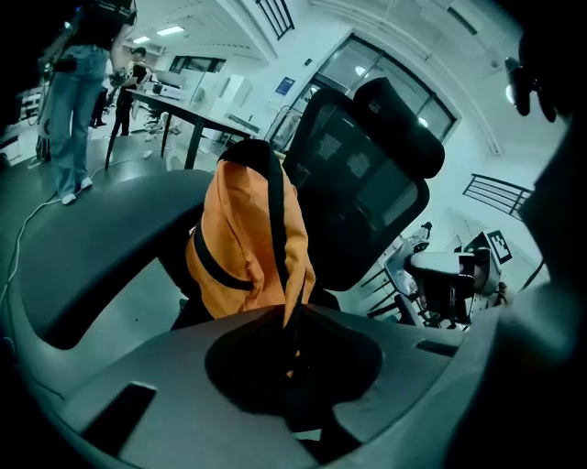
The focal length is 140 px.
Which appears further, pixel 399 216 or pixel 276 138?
pixel 276 138

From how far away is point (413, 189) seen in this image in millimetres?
383

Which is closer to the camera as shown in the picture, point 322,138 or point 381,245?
point 322,138

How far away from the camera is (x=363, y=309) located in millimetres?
1427

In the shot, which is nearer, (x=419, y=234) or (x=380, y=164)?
(x=380, y=164)

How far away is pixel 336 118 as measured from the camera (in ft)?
1.005

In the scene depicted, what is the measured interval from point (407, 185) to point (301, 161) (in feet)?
1.217

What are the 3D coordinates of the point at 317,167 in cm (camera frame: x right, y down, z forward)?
(6.8, -18.3, 35.4)

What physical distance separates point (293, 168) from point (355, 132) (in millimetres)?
212

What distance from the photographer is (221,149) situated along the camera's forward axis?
2.618m

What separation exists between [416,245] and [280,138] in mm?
3752

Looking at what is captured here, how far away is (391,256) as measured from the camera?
1.473 metres

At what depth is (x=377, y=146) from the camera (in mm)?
343

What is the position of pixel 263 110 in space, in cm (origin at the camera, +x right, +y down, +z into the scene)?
(-68.8, -295.1, 262.7)

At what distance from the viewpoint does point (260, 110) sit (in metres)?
2.631

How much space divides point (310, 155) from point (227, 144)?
3.589 meters

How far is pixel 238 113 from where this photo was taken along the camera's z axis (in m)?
2.673

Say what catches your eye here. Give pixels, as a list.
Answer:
- bag (240,248)
